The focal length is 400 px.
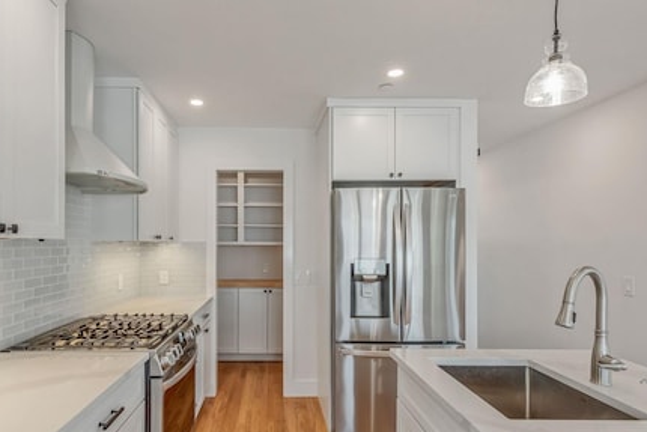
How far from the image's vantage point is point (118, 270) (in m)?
2.83

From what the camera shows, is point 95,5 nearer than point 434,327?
Yes

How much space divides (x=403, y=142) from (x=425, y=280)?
102 cm

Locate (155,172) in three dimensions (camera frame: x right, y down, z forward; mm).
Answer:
(-1225, -309, 2828)

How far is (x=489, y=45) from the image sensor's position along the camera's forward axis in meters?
2.37

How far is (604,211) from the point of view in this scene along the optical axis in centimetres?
333

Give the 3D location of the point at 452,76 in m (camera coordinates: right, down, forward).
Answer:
(0.78, -0.86, 2.74)

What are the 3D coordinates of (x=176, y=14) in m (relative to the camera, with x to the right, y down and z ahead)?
(-0.69, -0.92, 1.88)

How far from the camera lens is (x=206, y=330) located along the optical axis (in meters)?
3.18

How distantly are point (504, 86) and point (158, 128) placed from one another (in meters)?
2.44

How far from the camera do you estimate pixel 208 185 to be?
3570mm

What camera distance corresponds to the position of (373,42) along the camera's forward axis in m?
2.24

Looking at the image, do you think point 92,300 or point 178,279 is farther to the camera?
point 178,279

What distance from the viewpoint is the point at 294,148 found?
373cm

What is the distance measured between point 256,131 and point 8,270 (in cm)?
243

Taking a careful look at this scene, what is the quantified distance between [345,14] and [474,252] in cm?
191

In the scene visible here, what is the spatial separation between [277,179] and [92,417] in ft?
13.7

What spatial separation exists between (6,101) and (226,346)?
12.6 feet

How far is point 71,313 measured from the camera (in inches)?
83.3

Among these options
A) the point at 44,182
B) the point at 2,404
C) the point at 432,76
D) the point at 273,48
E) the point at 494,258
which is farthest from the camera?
the point at 494,258

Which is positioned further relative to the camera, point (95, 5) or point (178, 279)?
point (178, 279)

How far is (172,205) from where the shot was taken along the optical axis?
326 centimetres

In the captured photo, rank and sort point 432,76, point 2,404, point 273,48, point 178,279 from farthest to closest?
point 178,279 → point 432,76 → point 273,48 → point 2,404
